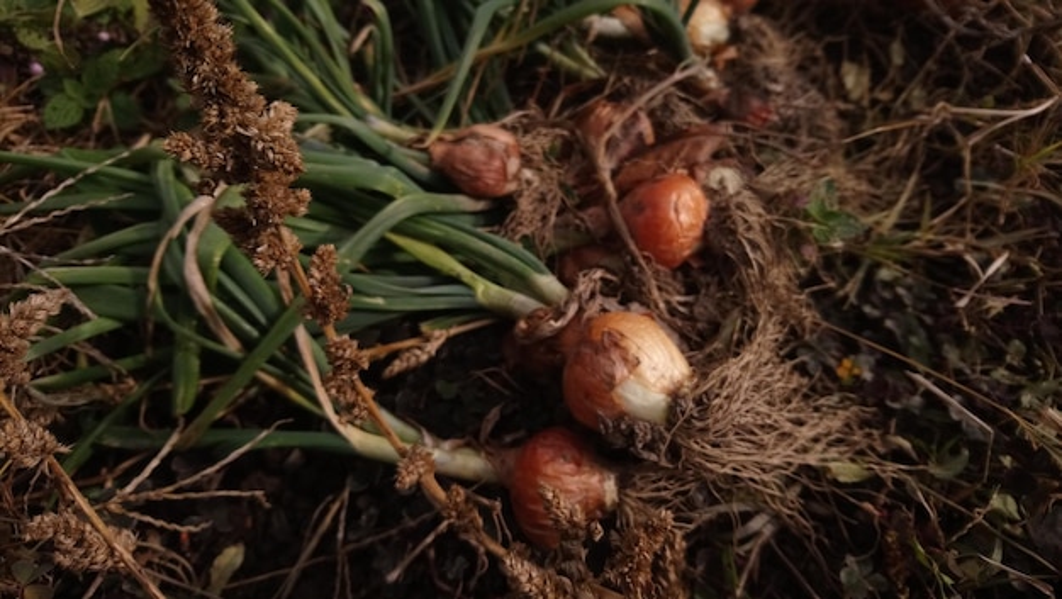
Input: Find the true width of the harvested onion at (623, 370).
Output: I'd estimate 6.5 cm.
